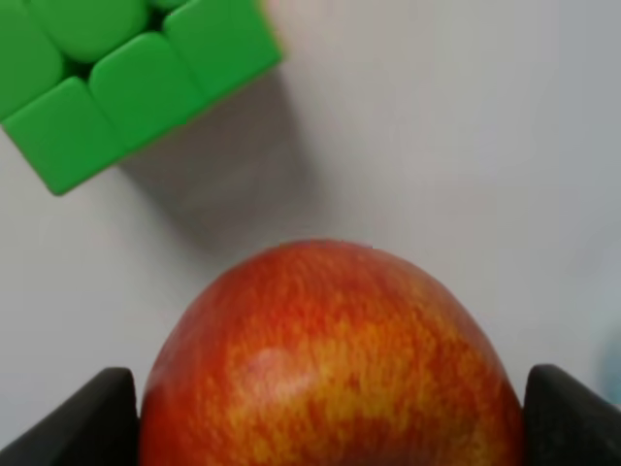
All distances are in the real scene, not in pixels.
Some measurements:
Query: What's the length of the vector from pixel (530, 316) to pixel (613, 212)? No need to be exact.
Result: about 0.04 m
Query: Depth check: which is nearer the camera, pixel (138, 427) or pixel (356, 226)?
Result: pixel (138, 427)
Query: What is the depth value of pixel (328, 100)? No need to be exact.
Result: about 0.17 m
Query: How far does pixel (530, 316) lie from the point of view of this shot? No need to be exact.
Result: about 0.21 m
